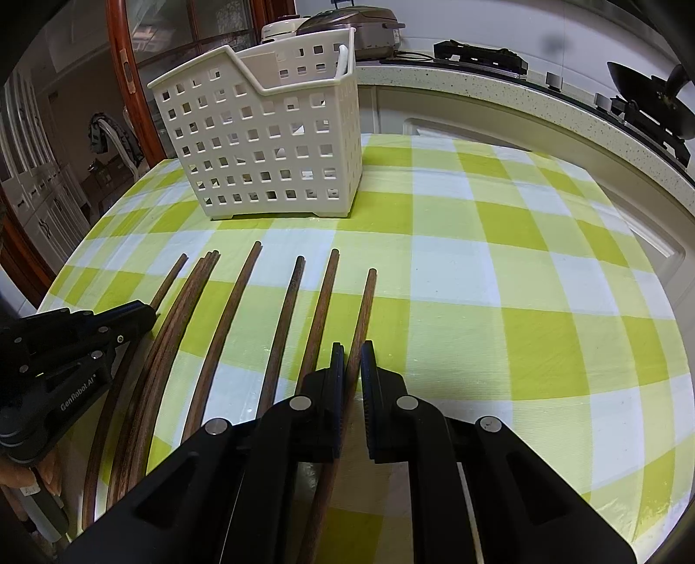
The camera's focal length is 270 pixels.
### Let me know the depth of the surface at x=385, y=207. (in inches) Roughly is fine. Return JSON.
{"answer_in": 8}

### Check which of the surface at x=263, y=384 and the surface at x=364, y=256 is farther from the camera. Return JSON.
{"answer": "surface at x=364, y=256"}

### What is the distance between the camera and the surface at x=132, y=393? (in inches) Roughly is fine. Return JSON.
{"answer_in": 5}

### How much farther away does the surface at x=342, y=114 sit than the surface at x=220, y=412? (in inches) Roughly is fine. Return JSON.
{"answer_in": 1}

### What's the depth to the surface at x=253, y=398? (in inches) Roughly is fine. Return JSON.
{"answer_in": 5}

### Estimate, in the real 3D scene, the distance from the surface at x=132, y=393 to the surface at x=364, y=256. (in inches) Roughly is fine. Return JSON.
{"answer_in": 7}

